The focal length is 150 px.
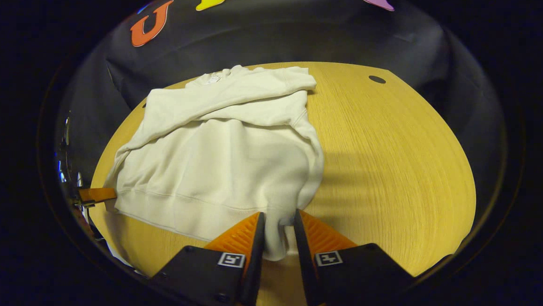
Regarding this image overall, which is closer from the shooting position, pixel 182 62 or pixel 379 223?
pixel 379 223

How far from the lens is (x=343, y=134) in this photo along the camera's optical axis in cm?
20.5

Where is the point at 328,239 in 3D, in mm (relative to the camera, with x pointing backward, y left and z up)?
(-84, -39, -69)

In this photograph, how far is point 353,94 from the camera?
0.893 ft

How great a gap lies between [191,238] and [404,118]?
0.415m

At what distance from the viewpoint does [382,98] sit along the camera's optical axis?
0.251 meters

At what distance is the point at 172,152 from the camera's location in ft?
0.699

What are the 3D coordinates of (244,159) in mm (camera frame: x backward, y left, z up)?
(-177, 33, -9)

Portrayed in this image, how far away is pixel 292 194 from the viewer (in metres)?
0.149

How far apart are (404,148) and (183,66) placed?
0.768 meters

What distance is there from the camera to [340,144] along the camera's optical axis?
0.639ft

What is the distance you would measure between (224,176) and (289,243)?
4.40 inches

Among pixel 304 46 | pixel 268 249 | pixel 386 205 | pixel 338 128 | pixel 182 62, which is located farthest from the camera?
pixel 182 62

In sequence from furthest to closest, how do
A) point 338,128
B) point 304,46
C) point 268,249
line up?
1. point 304,46
2. point 338,128
3. point 268,249

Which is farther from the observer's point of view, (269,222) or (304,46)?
(304,46)

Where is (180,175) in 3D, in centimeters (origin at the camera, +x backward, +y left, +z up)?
(-18.5, 13.2, -3.7)

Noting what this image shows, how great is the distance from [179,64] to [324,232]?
0.742 metres

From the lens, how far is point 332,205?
14.5cm

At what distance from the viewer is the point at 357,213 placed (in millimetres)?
132

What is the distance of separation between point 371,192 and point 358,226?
4.9cm

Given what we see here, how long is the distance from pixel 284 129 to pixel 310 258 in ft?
0.611

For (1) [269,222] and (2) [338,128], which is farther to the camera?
(2) [338,128]

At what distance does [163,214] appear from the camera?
148 millimetres
